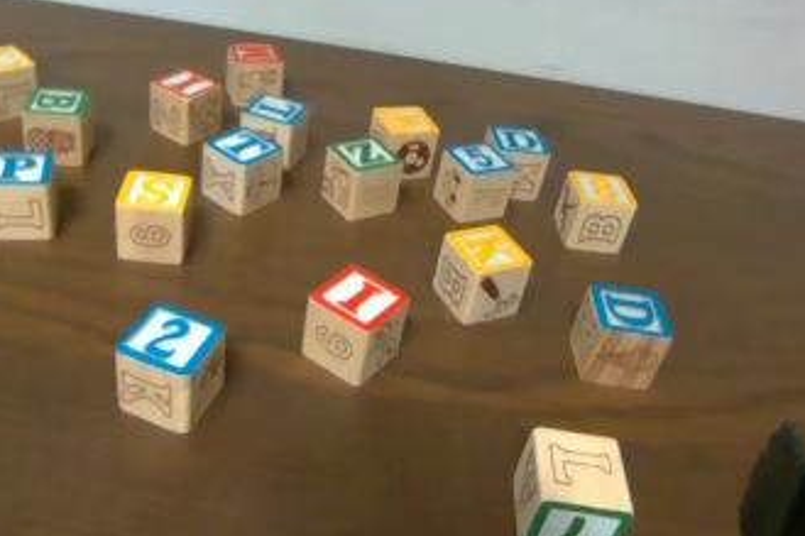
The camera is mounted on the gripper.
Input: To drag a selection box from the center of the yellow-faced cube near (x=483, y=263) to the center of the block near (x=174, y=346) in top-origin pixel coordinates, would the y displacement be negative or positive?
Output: Positive
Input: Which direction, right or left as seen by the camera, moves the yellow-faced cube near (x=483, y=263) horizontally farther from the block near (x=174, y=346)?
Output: Right
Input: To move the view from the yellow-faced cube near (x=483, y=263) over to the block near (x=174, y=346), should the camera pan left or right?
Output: Left
